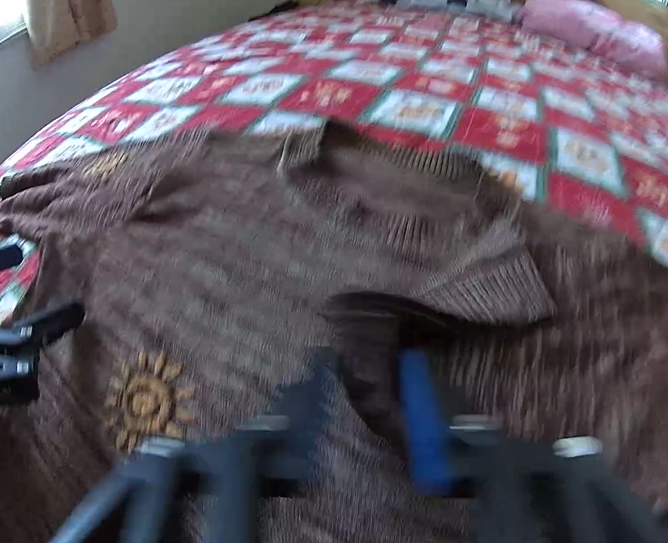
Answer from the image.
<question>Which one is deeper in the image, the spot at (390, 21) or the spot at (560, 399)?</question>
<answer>The spot at (390, 21).</answer>
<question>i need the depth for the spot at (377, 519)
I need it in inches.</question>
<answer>4.0 in.</answer>
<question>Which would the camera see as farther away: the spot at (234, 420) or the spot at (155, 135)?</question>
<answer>The spot at (155, 135).</answer>
